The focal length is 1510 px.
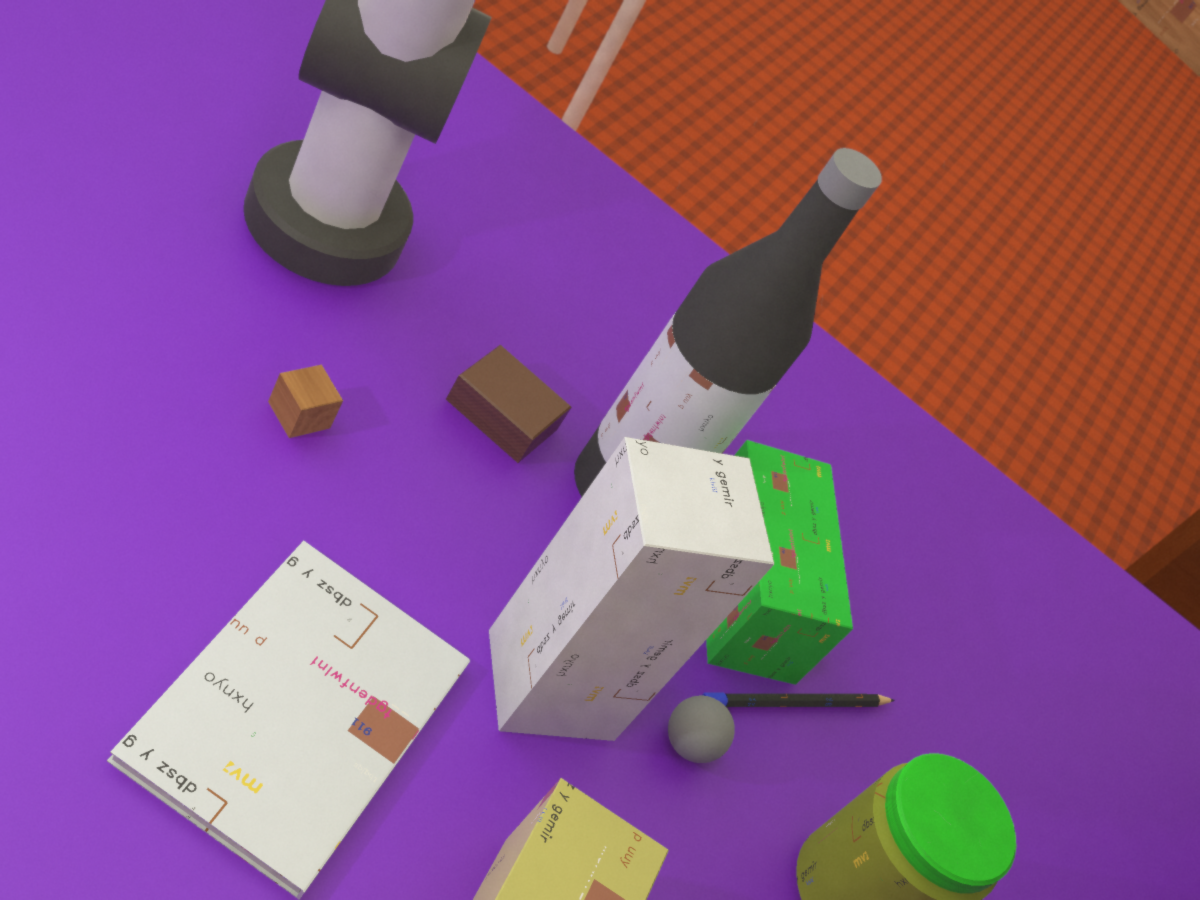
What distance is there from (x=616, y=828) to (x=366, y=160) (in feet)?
1.500

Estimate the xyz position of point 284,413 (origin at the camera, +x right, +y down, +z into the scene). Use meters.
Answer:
(-0.194, -0.022, 0.931)

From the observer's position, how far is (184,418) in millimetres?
911

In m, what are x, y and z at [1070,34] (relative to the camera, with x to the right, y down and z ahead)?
(1.146, -1.012, 3.684)

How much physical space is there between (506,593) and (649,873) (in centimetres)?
22.7

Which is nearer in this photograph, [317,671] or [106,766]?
[106,766]

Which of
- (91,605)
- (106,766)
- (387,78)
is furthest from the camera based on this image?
(387,78)

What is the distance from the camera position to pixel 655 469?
2.515 feet

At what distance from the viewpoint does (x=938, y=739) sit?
100.9cm

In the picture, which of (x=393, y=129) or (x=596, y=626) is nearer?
(x=596, y=626)

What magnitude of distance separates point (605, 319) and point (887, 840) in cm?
46.1

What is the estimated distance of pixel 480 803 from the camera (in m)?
0.836

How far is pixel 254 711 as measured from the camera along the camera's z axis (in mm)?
801

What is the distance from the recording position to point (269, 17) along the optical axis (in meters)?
1.175

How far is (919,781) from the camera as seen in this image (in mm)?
830

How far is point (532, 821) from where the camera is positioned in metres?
0.771

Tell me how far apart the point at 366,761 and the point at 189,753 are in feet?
0.307
